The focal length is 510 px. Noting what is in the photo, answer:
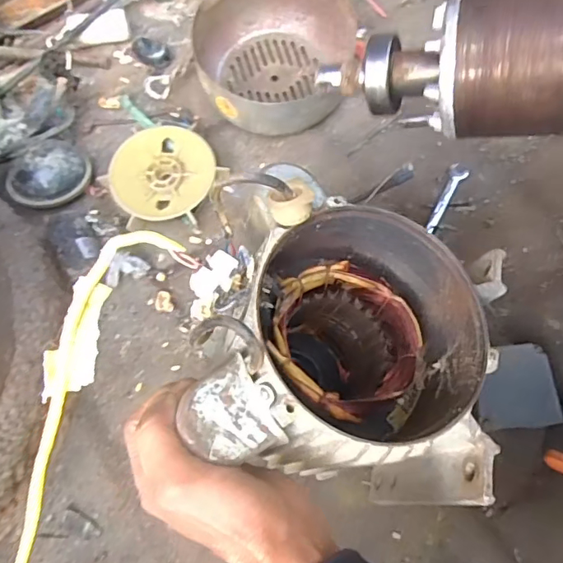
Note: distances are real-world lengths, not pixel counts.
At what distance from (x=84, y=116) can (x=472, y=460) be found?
55.3 cm

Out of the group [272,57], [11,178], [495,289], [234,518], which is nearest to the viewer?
[234,518]

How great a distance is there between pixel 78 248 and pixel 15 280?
0.070m

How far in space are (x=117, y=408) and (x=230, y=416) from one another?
0.256 metres

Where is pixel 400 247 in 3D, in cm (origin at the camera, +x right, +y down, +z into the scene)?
(8.5, -2.4, 36.5)

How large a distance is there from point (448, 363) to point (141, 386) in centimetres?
29.8

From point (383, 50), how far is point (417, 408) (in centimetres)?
23.8

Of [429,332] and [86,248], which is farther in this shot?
[86,248]

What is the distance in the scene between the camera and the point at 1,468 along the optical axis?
409 mm

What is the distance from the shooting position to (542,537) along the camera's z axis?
0.449m

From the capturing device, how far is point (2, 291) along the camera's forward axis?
0.438m

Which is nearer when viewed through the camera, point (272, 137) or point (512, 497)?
point (512, 497)

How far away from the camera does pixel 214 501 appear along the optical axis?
0.839 ft

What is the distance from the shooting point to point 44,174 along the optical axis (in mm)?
530

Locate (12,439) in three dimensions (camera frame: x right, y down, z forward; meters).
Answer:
(-0.219, 0.129, 0.417)

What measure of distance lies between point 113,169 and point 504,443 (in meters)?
0.476

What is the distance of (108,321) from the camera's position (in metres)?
0.528

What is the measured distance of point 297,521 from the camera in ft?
0.910

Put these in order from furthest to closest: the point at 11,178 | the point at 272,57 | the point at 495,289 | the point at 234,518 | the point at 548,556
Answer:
the point at 272,57 > the point at 11,178 > the point at 548,556 > the point at 495,289 > the point at 234,518

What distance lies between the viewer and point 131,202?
1.785 ft

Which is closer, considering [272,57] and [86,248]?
[86,248]

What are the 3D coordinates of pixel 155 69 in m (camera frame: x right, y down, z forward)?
(-0.155, -0.260, 0.627)

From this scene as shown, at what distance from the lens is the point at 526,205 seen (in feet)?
1.815
